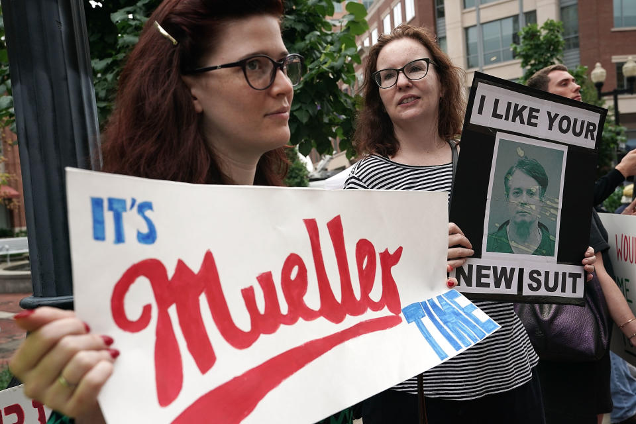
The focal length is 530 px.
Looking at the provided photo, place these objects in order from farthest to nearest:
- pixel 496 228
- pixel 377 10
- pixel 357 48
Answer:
pixel 377 10
pixel 357 48
pixel 496 228

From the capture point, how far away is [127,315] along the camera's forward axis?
30.9 inches

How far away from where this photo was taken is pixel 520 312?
244 cm

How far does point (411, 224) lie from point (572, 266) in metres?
0.74

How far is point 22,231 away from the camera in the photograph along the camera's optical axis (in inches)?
1150

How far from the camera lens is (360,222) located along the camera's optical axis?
47.5 inches

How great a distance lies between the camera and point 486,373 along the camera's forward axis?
1764 millimetres

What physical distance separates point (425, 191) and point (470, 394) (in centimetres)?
79

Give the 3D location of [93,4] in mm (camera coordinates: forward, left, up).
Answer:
(3367, 1431, 1321)

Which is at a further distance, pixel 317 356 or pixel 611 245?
pixel 611 245

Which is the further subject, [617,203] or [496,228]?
[617,203]

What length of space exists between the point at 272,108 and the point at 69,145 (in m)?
0.59

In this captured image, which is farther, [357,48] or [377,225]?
[357,48]

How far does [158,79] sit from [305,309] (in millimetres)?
561

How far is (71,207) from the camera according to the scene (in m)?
0.73

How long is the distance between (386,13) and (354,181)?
36192 millimetres

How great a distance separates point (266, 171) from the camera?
148 cm

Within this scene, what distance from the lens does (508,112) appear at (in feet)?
5.42

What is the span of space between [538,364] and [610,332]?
1.21 feet

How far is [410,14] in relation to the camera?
31328 millimetres

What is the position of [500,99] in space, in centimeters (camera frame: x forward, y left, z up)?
(164, -57, 35)

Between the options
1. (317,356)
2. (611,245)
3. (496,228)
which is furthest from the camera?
(611,245)

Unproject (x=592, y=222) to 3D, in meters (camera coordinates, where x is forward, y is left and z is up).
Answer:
(2.44, -1.27, -0.05)
